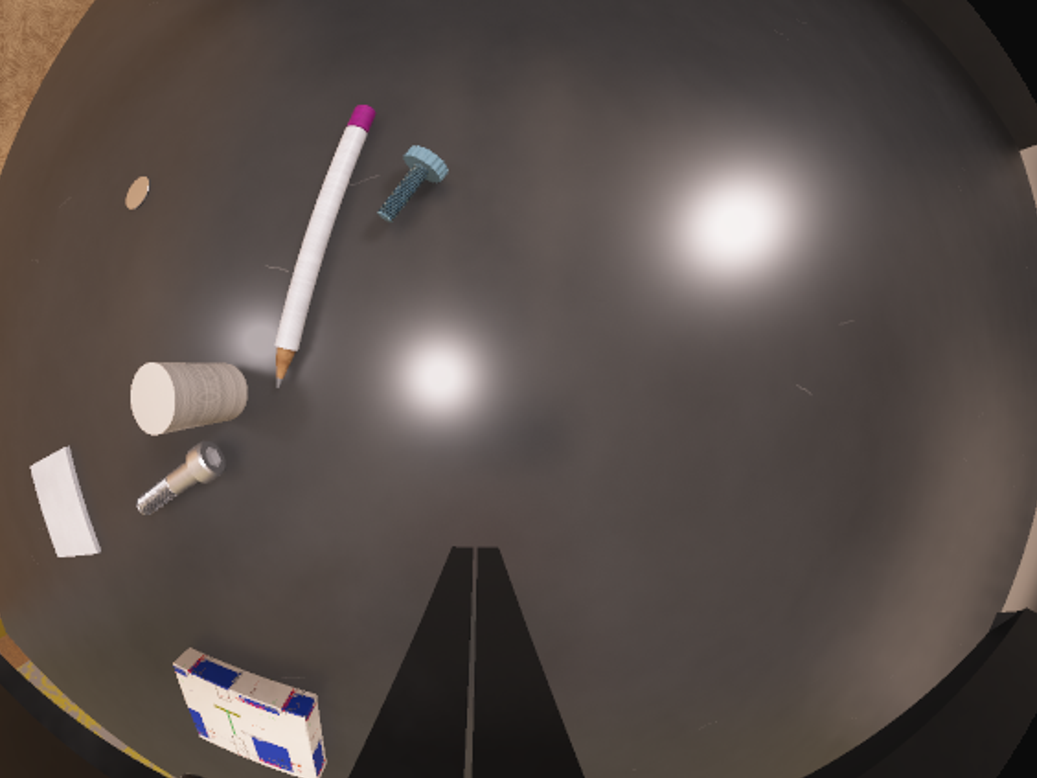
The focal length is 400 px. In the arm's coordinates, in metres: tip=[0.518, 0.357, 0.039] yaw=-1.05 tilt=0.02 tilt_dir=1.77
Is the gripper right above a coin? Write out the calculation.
Coin: pixel (138, 192)
Going straight down, the gripper lands at: (480, 485)
Gap right in the image ≈ -0.205 m
Gap up in the image ≈ 0.159 m
Image right, in the arm's axes = (cos(yaw), sin(yaw)) = (cos(-1.05), sin(-1.05)) = (0.498, -0.867)
Image up, in the arm's axes = (-sin(yaw), cos(yaw)) = (0.867, 0.498)
Move = gap right × image right + gap up × image up = -0.205 × (0.498, -0.867) + 0.159 × (0.867, 0.498) = (0.036, 0.257) m
Target = tip + move = (0.518, 0.357) + (0.036, 0.257) = (0.554, 0.614) m
Length of the move = √(0.036² + 0.257²) = 0.260 m
Lined up (within 0.02 m)? 0.260 ≥ 0.02, so no
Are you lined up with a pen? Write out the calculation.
Pen: pixel (319, 238)
Going straight down, the gripper lands at: (480, 485)
Gap right in the image ≈ -0.069 m
Gap up in the image ≈ 0.103 m
Image right, in the arm's axes = (cos(yaw), sin(yaw)) = (cos(-1.05), sin(-1.05)) = (0.498, -0.867)
Image up, in the arm's axes = (-sin(yaw), cos(yaw)) = (0.867, 0.498)
Move = gap right × image right + gap up × image up = -0.069 × (0.498, -0.867) + 0.103 × (0.867, 0.498) = (0.055, 0.111) m
Target = tip + move = (0.518, 0.357) + (0.055, 0.111) = (0.573, 0.468) m
Length of the move = √(0.055² + 0.111²) = 0.124 m
Lined up (within 0.02 m)? 0.124 ≥ 0.02, so no
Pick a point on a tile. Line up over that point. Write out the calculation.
Tile: pixel (63, 504)
Going straight down, the gripper lands at: (480, 485)
Gap right in the image ≈ -0.295 m
Gap up in the image ≈ -0.043 m
Image right, in the arm's axes = (cos(yaw), sin(yaw)) = (cos(-1.05), sin(-1.05)) = (0.498, -0.867)
Image up, in the arm's axes = (-sin(yaw), cos(yaw)) = (0.867, 0.498)
Move = gap right × image right + gap up × image up = -0.295 × (0.498, -0.867) + (-0.043) × (0.867, 0.498) = (-0.184, 0.234) m
Target = tip + move = (0.518, 0.357) + (-0.184, 0.234) = (0.334, 0.591) m
Length of the move = √((-0.184)² + 0.234²) = 0.298 m
Lined up before the move (within 0.02 m)? 0.298 ≥ 0.02, so no
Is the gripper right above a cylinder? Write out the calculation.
Cylinder: pixel (186, 396)
Going straight down, the gripper lands at: (480, 485)
Gap right in the image ≈ -0.108 m
Gap up in the image ≈ 0.038 m
Image right, in the arm's axes = (cos(yaw), sin(yaw)) = (cos(-1.05), sin(-1.05)) = (0.498, -0.867)
Image up, in the arm's axes = (-sin(yaw), cos(yaw)) = (0.867, 0.498)
Move = gap right × image right + gap up × image up = -0.108 × (0.498, -0.867) + 0.038 × (0.867, 0.498) = (-0.021, 0.113) m
Target = tip + move = (0.518, 0.357) + (-0.021, 0.113) = (0.497, 0.470) m
Length of the move = √((-0.021)² + 0.113²) = 0.115 m
Lined up (within 0.02 m)? 0.115 ≥ 0.02, so no
